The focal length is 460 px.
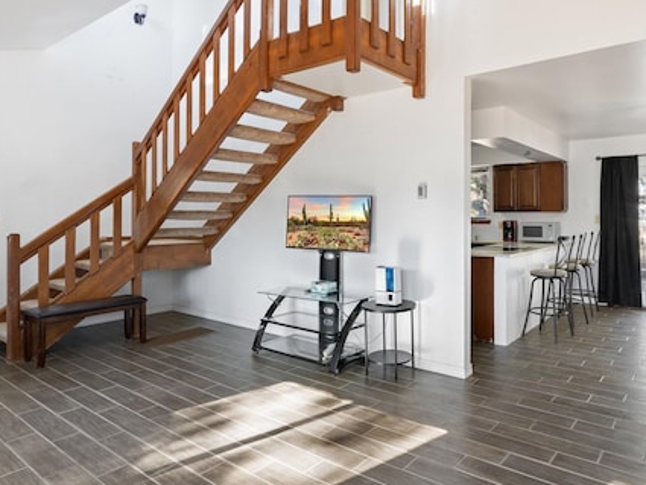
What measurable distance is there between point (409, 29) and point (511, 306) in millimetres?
2897

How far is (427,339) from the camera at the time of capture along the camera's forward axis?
392 centimetres

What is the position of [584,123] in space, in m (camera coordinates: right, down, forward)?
(3.25, -1.48, 5.35)

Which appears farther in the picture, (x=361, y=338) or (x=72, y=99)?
(x=72, y=99)

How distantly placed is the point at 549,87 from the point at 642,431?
2.81 meters

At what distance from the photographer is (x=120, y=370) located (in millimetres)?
4261

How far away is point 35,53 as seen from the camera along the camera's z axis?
552 centimetres

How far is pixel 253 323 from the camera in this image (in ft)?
18.2

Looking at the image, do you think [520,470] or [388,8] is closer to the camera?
[520,470]

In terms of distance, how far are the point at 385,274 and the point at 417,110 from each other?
1429mm

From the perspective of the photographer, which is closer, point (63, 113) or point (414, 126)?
point (414, 126)

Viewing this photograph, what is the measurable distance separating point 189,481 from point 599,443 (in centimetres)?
225

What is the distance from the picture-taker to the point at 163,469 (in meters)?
2.56

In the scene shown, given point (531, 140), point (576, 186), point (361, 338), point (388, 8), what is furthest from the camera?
point (576, 186)

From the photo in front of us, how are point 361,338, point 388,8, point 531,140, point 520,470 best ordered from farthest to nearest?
point 531,140 > point 361,338 > point 388,8 > point 520,470

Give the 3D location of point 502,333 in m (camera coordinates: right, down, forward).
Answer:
(1.85, 0.94, 4.58)

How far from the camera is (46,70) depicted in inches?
221

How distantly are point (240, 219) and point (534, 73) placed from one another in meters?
3.59

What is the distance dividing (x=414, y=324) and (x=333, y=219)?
1236mm

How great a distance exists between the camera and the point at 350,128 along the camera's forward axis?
4447 millimetres

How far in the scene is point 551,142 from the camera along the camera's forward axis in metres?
5.89

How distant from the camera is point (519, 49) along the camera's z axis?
325cm

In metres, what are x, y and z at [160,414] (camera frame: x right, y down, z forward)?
(-1.05, 1.13, 3.26)
